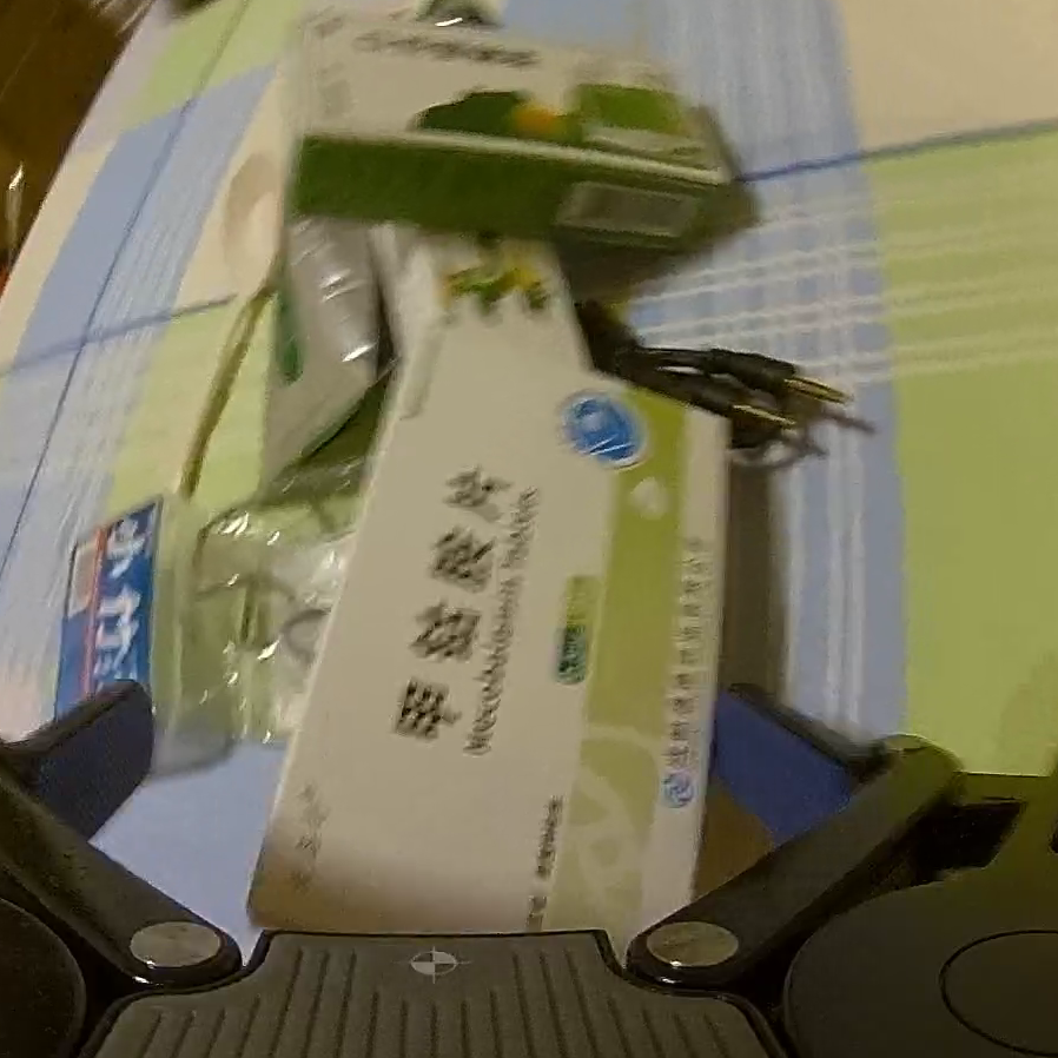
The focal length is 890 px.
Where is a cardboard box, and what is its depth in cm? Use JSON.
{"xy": [496, 756], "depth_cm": 12.4}
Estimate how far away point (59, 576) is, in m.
0.348
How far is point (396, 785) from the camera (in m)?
0.122
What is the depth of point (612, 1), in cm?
30.6
